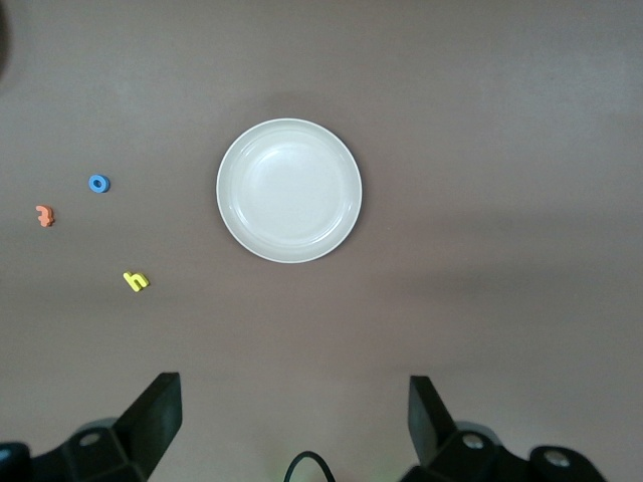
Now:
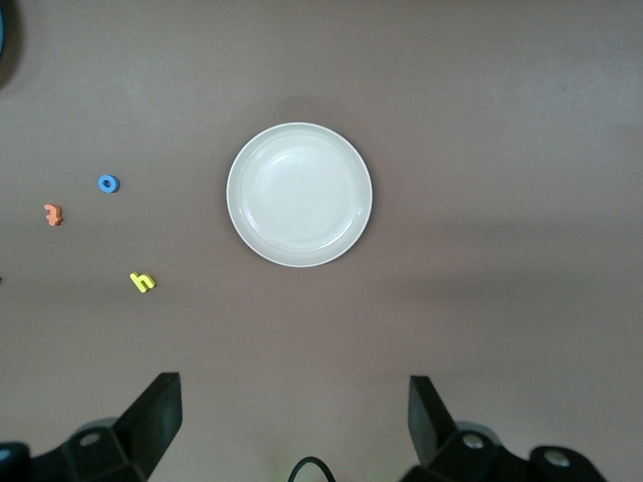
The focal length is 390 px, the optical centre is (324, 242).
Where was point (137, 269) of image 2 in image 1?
[130, 268]
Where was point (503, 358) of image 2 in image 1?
[498, 351]
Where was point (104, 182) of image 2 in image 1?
[95, 182]
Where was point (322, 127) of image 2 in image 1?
[310, 122]
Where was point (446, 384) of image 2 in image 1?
[441, 377]
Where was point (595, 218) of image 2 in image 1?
[586, 208]
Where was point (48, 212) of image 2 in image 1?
[40, 213]
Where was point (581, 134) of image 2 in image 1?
[570, 123]
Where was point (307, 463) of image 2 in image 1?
[305, 457]
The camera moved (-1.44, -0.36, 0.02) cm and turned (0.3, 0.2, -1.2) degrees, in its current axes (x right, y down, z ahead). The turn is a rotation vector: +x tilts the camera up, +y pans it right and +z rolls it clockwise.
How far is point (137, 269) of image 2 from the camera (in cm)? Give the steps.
Same point in image 1: (130, 268)
Lens distortion: small
Corrected for the turn = (130, 268) rotated by (-0.3, -0.2, 1.2) degrees = (128, 266)
Disparity in x = 128 - 137 = -9 px, too small to triangulate
Depth ≈ 59.0 cm
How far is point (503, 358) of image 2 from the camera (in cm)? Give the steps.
Same point in image 1: (498, 351)
Lens distortion: small
Corrected for the turn = (498, 351) rotated by (-0.3, -0.2, 1.2) degrees = (494, 357)
Disparity in x = 494 - 503 = -9 px, too small to triangulate
Depth ≈ 60.9 cm
